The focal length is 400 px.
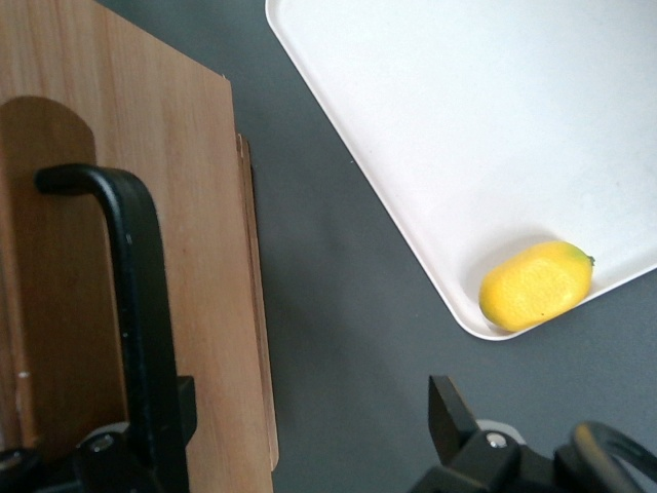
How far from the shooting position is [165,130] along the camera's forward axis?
179mm

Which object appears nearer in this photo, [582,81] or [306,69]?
[582,81]

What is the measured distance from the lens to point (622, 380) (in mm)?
300

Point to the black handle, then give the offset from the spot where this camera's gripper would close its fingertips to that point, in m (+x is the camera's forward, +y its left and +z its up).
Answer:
[140,308], offset (-0.052, 0.041, 0.037)

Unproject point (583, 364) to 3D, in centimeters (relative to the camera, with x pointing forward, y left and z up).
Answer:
(30.8, -19.7, -9.2)

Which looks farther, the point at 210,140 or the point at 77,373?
the point at 210,140

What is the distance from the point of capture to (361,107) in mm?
353

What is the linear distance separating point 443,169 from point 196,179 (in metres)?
0.214

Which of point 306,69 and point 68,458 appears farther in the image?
point 306,69

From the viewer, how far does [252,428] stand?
200 mm

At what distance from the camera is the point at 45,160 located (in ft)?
0.407

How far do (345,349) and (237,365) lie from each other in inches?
7.70

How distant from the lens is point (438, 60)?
1.074ft

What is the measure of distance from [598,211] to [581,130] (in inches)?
2.43

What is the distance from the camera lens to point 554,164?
303mm

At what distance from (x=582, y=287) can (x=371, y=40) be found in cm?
26.2

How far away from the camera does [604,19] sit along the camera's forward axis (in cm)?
28.6

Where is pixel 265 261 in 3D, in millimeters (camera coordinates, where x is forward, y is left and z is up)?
(405, 70, -15)
